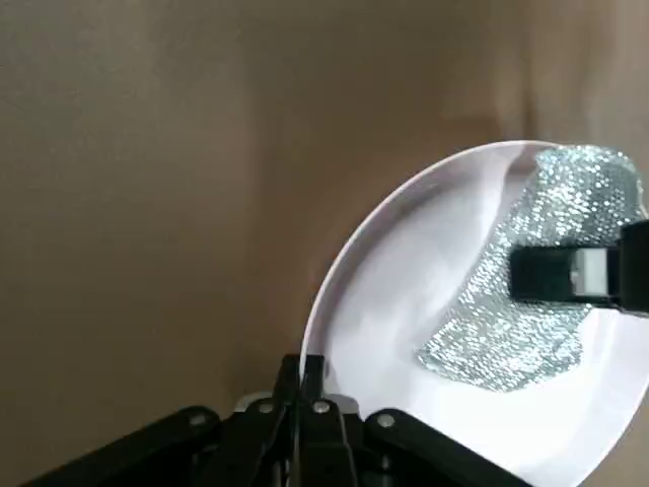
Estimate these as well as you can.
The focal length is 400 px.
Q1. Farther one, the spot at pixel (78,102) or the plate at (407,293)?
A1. The plate at (407,293)

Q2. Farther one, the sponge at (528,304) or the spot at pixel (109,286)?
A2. The sponge at (528,304)

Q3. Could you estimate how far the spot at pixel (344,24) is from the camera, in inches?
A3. Approximately 5.6 in

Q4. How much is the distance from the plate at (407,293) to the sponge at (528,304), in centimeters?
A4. Approximately 5.8 cm

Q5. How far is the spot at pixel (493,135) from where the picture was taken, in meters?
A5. Approximately 0.167 m

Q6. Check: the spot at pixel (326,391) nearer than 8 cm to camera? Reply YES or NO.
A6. NO

